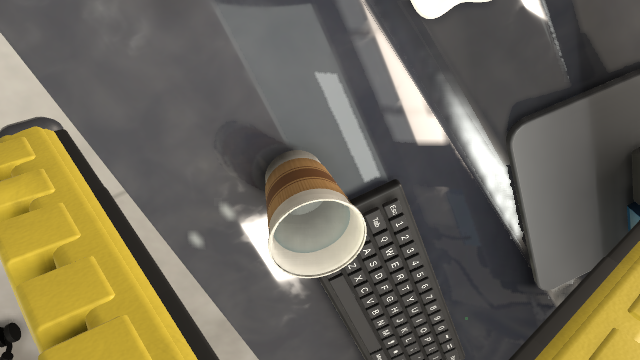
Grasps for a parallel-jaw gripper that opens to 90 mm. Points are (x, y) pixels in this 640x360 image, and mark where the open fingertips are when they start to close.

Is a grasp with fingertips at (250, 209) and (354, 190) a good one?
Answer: Yes

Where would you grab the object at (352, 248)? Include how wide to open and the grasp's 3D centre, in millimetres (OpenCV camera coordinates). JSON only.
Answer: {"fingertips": [[251, 219], [354, 180]], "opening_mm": 90, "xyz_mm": [-14, 16, 460]}

